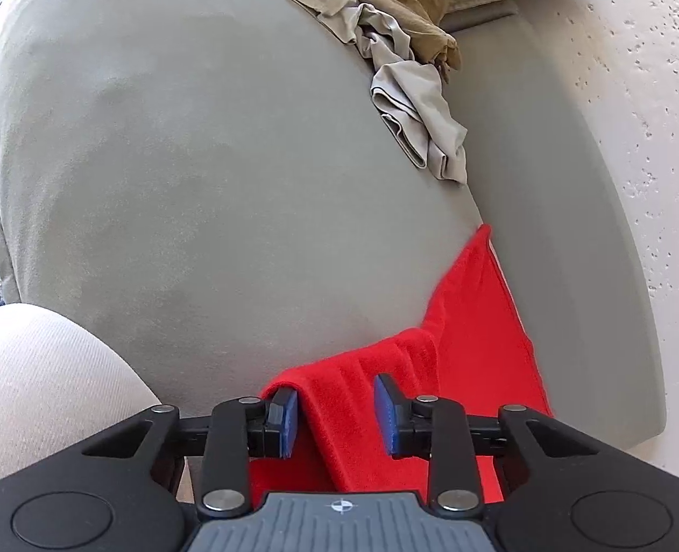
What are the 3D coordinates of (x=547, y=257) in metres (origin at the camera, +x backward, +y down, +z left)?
(-0.614, -0.033, -0.353)

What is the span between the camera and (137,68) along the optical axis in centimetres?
17.6

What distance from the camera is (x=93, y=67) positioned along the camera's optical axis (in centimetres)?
15.7

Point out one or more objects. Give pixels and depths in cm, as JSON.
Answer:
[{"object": "grey sofa", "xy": [210, 189], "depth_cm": 19.3}]

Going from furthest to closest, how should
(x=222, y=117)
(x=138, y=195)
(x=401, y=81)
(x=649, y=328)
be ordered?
(x=649, y=328) → (x=401, y=81) → (x=222, y=117) → (x=138, y=195)

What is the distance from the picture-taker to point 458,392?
0.358 metres

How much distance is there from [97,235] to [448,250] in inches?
14.80

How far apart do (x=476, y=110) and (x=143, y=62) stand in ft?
1.951

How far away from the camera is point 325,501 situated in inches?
2.34

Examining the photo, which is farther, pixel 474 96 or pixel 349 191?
pixel 474 96

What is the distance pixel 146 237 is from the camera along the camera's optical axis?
16.1cm

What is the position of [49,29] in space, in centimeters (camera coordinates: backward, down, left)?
(-14.5, -13.8, 16.1)

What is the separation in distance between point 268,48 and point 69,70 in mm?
181

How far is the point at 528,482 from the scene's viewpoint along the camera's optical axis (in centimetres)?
6.0

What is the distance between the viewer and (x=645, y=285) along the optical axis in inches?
23.03

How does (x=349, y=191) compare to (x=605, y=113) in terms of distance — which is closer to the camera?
(x=349, y=191)

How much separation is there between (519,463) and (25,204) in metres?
0.206

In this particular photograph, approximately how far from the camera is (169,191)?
17.3cm
